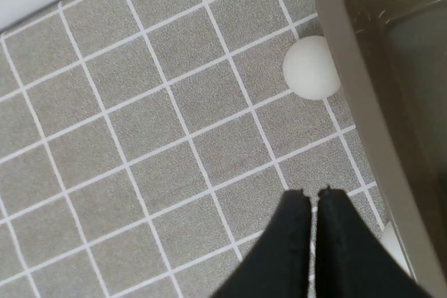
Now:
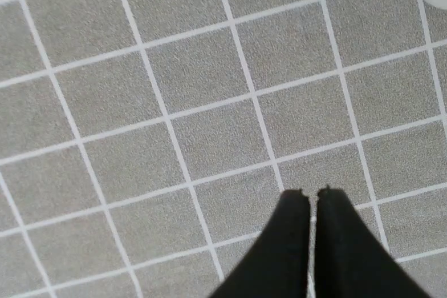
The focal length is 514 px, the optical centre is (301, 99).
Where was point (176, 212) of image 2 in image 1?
out of view
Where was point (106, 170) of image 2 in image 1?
out of view
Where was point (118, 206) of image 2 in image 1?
out of view
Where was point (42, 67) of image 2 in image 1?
out of view
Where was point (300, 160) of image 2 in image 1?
out of view
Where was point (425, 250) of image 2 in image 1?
out of view
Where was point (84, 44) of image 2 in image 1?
out of view
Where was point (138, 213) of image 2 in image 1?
out of view
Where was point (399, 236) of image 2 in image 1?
out of view
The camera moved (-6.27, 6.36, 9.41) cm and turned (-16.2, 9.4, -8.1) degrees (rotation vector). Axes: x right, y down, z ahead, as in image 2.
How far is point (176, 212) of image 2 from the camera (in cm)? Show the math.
Match in image 1: out of view, so can't triangulate
Depth by eye ≈ 28.4 cm
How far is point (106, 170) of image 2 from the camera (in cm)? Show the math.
Match in image 1: out of view, so can't triangulate
Depth by eye ≈ 27.7 cm
